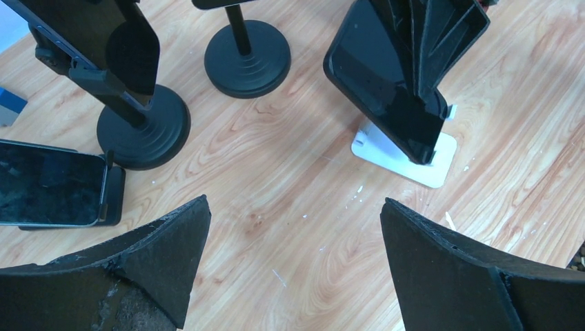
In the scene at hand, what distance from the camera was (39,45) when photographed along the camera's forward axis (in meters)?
0.23

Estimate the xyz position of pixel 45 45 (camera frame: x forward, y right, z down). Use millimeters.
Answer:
(223, -191, -93)

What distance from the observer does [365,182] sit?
0.34 meters

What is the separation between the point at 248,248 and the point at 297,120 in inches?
6.39

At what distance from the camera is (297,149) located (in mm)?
358

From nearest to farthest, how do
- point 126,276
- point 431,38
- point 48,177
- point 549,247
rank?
point 126,276
point 431,38
point 48,177
point 549,247

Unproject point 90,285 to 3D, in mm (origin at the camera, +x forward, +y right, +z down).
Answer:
(62, -44, 25)

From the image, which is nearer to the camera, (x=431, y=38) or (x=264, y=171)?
(x=431, y=38)

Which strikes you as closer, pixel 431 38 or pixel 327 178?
pixel 431 38

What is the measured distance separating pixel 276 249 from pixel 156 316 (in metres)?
0.24

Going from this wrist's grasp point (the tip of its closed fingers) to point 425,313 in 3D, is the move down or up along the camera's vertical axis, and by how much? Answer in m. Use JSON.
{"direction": "down", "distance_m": 0.031}

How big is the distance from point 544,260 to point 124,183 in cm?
47.5

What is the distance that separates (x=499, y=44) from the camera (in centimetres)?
38.9

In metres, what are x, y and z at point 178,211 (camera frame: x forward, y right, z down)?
(0.118, -0.047, 0.017)

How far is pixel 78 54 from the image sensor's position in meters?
0.17

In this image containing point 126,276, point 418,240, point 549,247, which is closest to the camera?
point 126,276

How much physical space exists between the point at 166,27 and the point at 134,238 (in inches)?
16.35

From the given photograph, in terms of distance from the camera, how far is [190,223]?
12.2cm

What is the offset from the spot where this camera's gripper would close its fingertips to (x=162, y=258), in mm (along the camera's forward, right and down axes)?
(-53, -43, 12)

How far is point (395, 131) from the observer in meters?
0.24

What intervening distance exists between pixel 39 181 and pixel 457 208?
16.35 inches

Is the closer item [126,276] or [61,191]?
[126,276]

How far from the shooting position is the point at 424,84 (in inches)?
9.77

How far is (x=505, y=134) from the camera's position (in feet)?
1.16

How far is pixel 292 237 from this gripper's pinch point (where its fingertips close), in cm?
18.9

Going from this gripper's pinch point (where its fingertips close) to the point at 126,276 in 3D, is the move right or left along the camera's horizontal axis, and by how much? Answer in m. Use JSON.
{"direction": "left", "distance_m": 0.043}

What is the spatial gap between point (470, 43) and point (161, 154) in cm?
33.3
